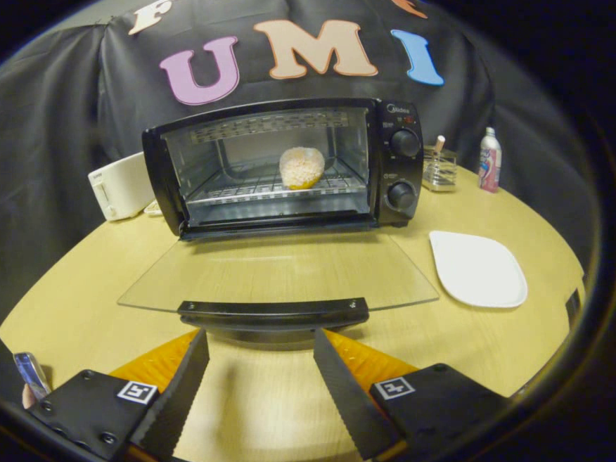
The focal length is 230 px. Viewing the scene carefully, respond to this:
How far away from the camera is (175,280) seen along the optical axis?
0.800 feet

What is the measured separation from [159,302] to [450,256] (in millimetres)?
358

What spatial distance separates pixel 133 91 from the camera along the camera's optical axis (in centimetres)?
53.5

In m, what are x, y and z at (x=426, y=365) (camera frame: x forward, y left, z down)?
(0.142, -0.107, 0.123)

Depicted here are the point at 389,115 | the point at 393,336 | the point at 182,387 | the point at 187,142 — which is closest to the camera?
the point at 182,387

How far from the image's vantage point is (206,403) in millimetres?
113

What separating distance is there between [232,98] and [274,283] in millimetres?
719

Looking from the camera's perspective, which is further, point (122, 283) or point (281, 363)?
point (122, 283)

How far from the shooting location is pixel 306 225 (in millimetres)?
301

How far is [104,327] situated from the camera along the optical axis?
0.168m

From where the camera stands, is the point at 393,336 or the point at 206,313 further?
the point at 393,336

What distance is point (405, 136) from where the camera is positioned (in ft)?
0.757

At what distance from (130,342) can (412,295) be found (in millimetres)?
299

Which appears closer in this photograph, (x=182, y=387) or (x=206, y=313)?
(x=182, y=387)

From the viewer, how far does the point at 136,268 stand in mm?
270

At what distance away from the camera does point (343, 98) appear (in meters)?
0.220

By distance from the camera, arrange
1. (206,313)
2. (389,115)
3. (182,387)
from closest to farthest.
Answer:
(182,387), (206,313), (389,115)

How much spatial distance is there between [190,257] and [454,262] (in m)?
0.346

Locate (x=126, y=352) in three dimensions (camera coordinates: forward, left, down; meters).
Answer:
(0.144, 0.174, 0.140)

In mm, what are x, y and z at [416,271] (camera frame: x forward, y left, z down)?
(243, -128, 51)

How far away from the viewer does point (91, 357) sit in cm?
12.5

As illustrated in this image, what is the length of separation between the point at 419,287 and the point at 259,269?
0.183m

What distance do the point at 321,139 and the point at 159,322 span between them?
47.5 centimetres
